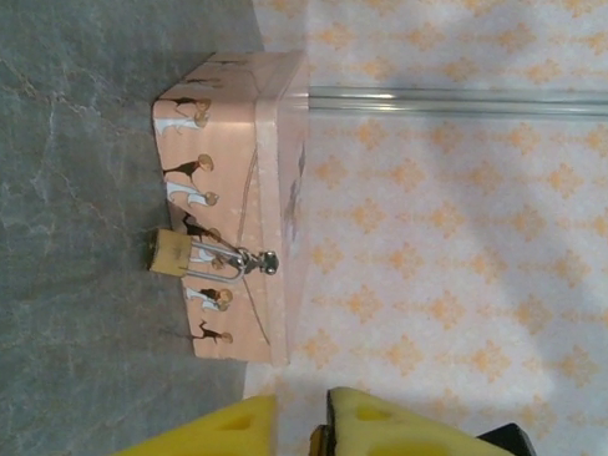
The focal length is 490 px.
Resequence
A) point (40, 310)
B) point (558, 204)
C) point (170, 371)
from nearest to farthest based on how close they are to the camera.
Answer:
point (40, 310)
point (170, 371)
point (558, 204)

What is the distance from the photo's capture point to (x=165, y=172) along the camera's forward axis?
1.142 feet

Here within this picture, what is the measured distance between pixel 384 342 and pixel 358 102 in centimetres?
38.9

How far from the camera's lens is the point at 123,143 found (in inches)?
11.53

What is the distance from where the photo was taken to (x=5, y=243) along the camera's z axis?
0.646 ft

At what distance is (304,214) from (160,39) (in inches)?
9.06

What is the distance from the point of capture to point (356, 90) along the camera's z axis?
31.98 inches

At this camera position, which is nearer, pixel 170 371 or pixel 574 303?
pixel 170 371

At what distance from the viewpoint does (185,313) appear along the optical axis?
412 mm

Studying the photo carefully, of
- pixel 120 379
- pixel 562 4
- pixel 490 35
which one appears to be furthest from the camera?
pixel 490 35

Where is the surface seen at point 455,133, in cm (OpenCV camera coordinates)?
(25.0, -15.5, 80.9)

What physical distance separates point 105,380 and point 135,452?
23.9 cm

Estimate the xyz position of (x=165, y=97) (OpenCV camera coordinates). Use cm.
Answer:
(-9.5, -8.9, 33.4)

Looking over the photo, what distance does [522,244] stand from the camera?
74.8cm

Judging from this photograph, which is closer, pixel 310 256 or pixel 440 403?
pixel 440 403

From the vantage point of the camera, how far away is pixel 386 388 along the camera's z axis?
703 millimetres

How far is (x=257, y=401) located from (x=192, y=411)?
0.397 m

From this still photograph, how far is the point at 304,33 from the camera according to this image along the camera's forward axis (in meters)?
0.702

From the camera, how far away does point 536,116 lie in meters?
0.794

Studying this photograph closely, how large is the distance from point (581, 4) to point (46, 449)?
718 mm

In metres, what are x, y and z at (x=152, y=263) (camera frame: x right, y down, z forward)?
(-0.101, 0.024, 0.325)

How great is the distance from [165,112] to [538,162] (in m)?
0.654

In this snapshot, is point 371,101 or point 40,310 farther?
point 371,101
